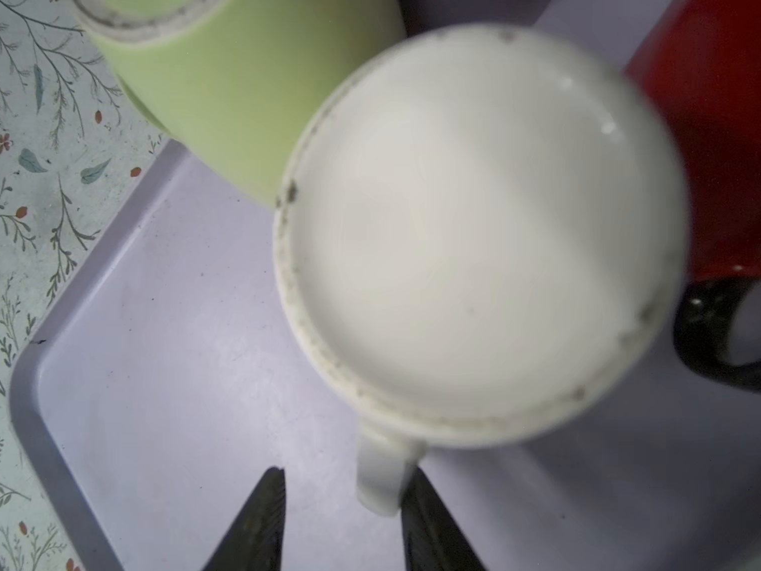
If the left side of the image is trimmed away right up to the gripper, is the red mug located at (737,65) removed?
Answer:
no
To keep a napkin apart from the red mug located at (737,65), which side of the photo, right or left, should it be placed on?
Answer:
left
Numbering the items starting from the image's right edge, which gets number 1, the green mug located at (226,69) or the white mug located at (483,215)?
Answer:
the white mug
Which way, right or left, should the robot turn its wrist to bring the green mug located at (226,69) to the middle of the picture?
Answer:
left
A helper must lay a rope straight from the camera to one object. Which requires the longest rope, the white mug located at (483,215) or the green mug located at (226,69)?
Answer:
the green mug
